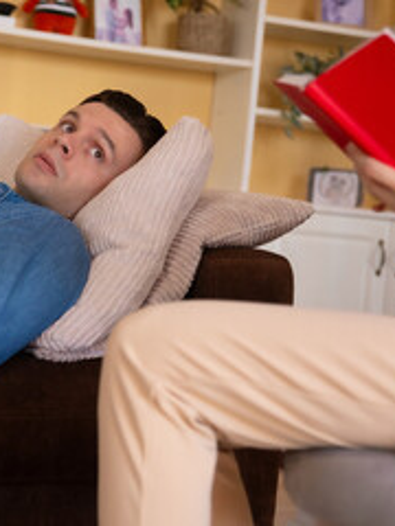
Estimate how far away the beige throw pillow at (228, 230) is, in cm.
224.1
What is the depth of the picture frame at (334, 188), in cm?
482.8
